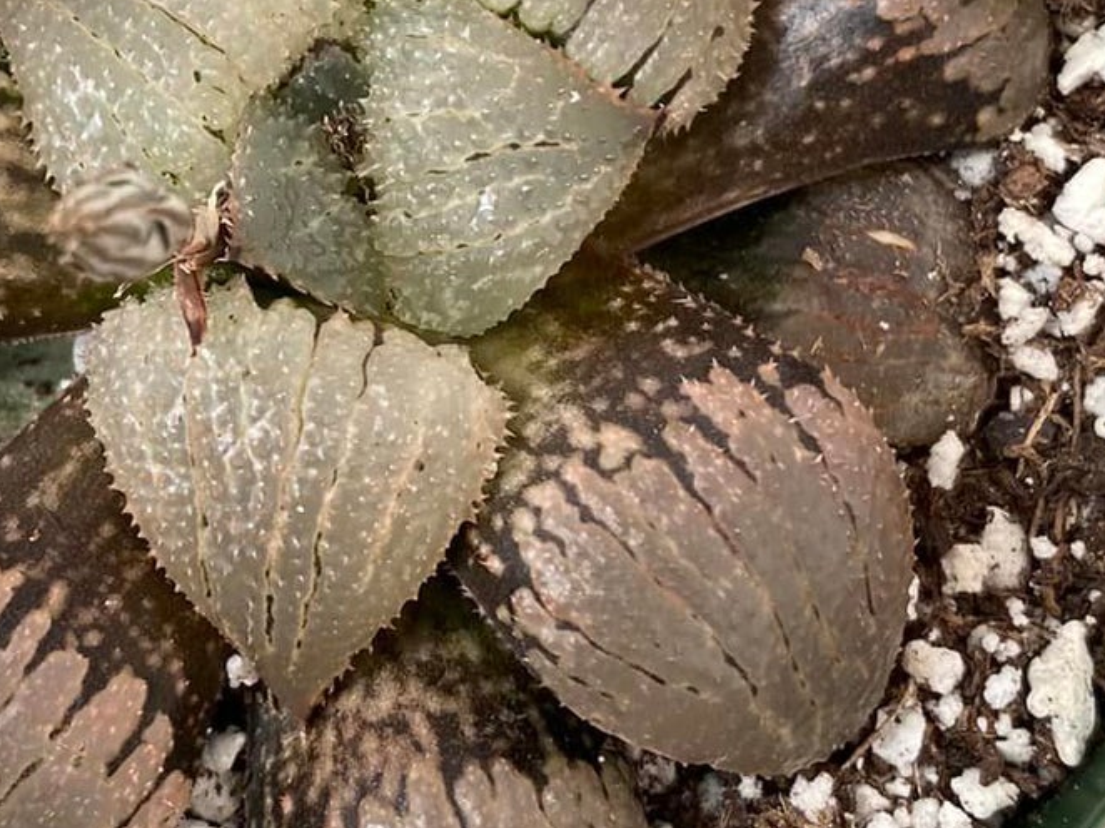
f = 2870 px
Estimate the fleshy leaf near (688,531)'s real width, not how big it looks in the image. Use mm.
19 mm
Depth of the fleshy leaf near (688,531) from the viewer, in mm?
126 mm
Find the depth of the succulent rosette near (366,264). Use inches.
5.2 in
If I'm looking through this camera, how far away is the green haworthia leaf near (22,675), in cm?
13.3 cm
